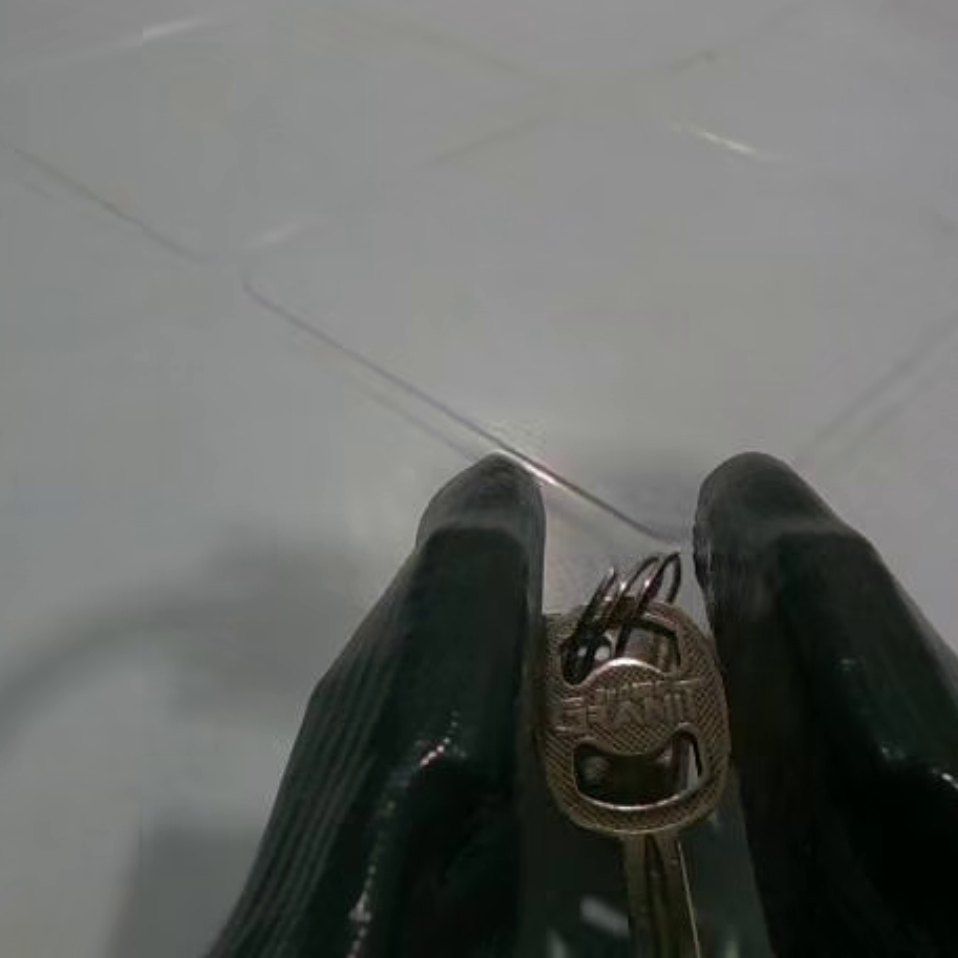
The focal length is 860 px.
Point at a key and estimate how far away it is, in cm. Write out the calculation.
Pixel: (633, 736)
Edges: (545, 773), (725, 773)
Size in the image = 725 - 545 = 180 px
Real size ~ 1.8 cm
Depth = focal length * real size / size in the image = 860 * 1.8 / 180 = 8.6 cm
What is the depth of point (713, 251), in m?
0.166
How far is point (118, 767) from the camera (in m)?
0.092
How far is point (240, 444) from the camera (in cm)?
12.7
